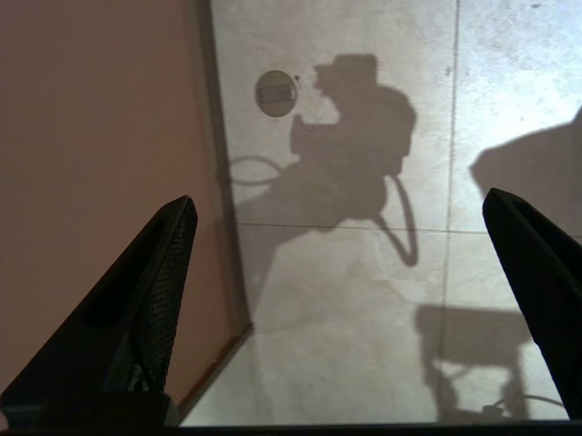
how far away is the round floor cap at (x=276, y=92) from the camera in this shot 524 mm
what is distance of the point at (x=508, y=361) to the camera 517 mm
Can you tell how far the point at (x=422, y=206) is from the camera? 500 mm
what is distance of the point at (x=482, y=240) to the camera 485 mm
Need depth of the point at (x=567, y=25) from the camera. 397 mm
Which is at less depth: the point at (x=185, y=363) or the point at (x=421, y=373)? the point at (x=185, y=363)
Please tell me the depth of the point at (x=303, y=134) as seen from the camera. 527 mm
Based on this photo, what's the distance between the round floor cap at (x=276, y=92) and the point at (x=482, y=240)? 326 mm
